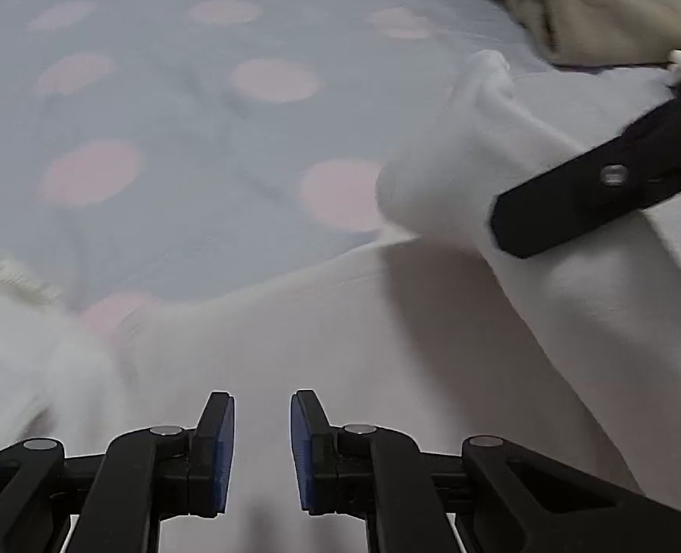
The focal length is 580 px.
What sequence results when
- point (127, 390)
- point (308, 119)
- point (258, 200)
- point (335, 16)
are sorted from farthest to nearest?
1. point (335, 16)
2. point (308, 119)
3. point (258, 200)
4. point (127, 390)

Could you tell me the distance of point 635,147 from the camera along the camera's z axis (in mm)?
109

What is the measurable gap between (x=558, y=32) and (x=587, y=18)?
0.133ft

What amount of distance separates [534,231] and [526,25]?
51.7 centimetres

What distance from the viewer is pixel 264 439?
0.844 ft

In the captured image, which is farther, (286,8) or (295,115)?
(286,8)

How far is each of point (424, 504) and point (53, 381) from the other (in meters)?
0.231

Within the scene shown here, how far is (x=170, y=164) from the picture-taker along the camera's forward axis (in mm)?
388

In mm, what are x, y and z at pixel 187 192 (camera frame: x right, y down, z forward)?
(-101, -56, 371)

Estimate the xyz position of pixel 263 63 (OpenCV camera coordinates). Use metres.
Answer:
(-0.065, -0.189, 0.483)

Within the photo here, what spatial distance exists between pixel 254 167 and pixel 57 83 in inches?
8.85

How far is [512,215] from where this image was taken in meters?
0.142

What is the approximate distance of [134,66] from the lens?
18.52 inches

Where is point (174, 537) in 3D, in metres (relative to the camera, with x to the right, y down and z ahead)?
(-0.071, 0.117, 0.230)

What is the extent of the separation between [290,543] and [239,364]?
9.0cm

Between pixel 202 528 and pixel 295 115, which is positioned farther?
pixel 295 115

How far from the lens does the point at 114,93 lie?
44.2 cm

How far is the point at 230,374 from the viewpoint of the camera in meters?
0.272

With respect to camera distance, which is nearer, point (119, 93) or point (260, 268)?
point (260, 268)

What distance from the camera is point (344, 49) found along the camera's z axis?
0.508 m

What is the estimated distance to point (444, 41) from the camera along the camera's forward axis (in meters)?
0.535

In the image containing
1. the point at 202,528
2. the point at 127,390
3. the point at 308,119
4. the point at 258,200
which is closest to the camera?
the point at 202,528

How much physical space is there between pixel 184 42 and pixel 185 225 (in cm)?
24.9
